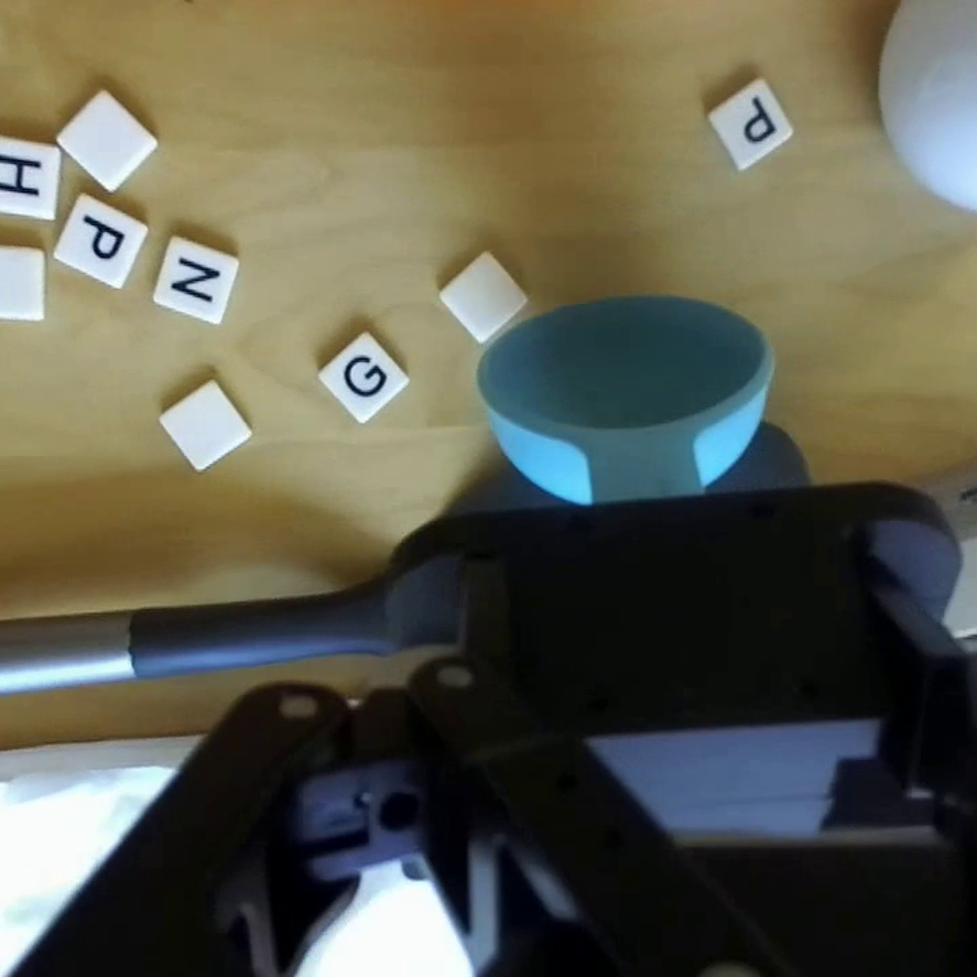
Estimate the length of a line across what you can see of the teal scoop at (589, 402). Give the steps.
True span ~ 5.8 cm
Edge pixels: (486, 412), (770, 385)
Apparent span = sqrt((770 - 486)**2 + (412 - 385)**2) = 285 px
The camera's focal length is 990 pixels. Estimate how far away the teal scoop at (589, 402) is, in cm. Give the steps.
Depth = focal length * true span / apparent span = 990 * 5.8 / 285 = 20.1 cm
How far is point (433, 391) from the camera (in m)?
0.283
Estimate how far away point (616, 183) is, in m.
0.281
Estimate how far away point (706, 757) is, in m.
0.133
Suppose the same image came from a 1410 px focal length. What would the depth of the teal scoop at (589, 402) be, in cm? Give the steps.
Depth = focal length * true span / apparent span = 1410 * 5.8 / 285 = 28.7 cm
